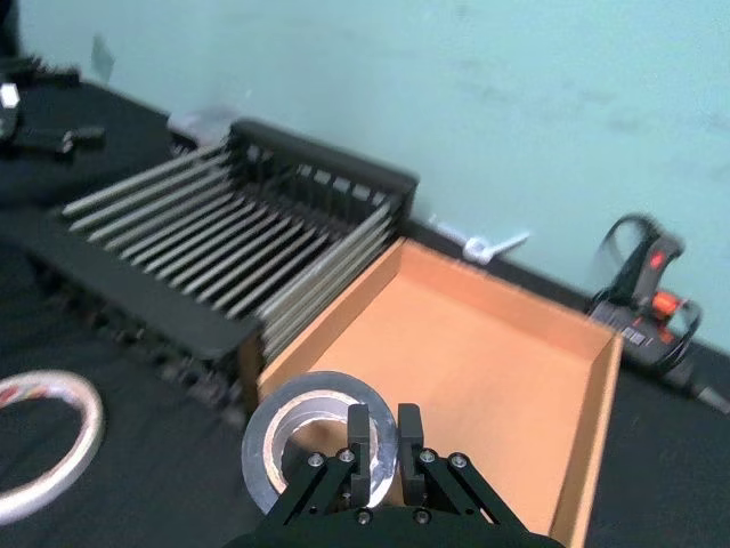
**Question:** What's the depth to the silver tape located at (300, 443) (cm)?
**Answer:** Close to 29.4 centimeters.

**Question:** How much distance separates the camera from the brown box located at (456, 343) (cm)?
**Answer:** Roughly 37.9 centimeters from the viewpoint.

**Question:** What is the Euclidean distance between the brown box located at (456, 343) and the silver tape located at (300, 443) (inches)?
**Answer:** Around 6.1 inches, point to point.

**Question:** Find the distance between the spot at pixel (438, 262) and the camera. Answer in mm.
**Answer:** 407 millimeters from the camera.

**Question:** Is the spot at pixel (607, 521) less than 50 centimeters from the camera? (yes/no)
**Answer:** Yes

